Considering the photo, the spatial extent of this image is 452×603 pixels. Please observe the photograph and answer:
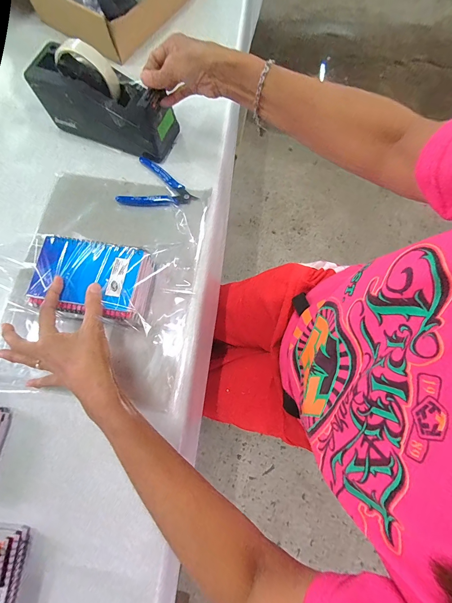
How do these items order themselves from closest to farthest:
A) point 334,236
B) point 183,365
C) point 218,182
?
1. point 183,365
2. point 218,182
3. point 334,236

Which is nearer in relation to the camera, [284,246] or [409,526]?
[409,526]

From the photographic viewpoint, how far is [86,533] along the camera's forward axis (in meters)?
0.322

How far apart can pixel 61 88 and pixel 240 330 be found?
474 millimetres

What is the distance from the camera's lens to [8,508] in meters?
0.329

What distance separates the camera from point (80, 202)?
1.449ft

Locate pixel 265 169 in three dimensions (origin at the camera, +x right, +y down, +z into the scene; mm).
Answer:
(189, -628, 1344)

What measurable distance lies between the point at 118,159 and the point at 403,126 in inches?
15.80

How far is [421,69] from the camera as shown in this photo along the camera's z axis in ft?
4.562

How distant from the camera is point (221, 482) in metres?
1.010

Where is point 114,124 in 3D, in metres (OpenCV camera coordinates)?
(-0.165, -0.261, 0.416)

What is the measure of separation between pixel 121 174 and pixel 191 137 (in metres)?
0.133

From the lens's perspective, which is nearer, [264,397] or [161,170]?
[161,170]

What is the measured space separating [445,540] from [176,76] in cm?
48.8

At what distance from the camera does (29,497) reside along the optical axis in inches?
13.13

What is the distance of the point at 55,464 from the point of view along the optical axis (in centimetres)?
34.4

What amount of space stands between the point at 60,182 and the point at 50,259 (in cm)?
16.5

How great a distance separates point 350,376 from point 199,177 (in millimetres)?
365

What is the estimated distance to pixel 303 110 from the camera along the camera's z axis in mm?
325

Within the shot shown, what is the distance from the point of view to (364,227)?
1243 millimetres

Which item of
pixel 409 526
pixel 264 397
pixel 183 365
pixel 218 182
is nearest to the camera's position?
pixel 409 526

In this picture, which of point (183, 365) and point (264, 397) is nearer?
point (183, 365)

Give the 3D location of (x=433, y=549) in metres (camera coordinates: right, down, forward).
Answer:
(0.119, 0.143, 0.162)
